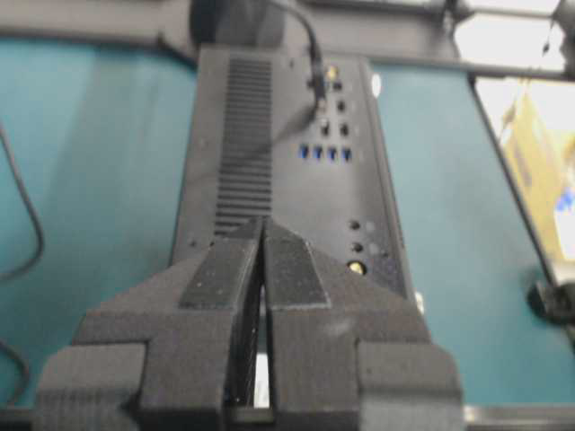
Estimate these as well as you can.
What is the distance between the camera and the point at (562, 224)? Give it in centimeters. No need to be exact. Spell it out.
Sixty-two centimetres.

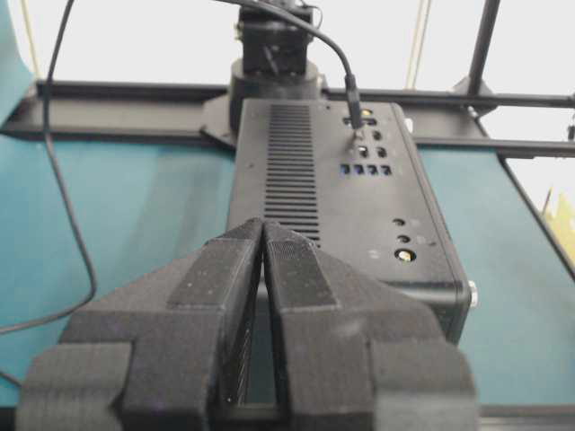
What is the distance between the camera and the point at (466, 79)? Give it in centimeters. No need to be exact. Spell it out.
Eighty-eight centimetres.

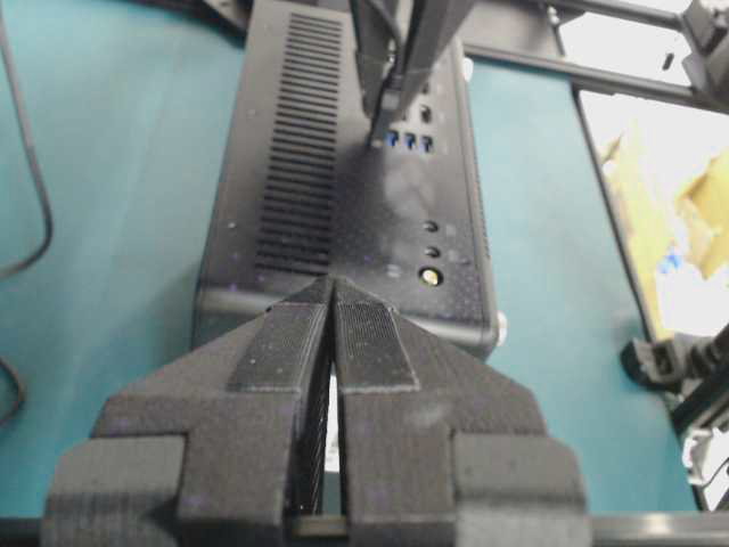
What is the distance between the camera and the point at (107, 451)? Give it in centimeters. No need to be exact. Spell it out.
Eight centimetres.

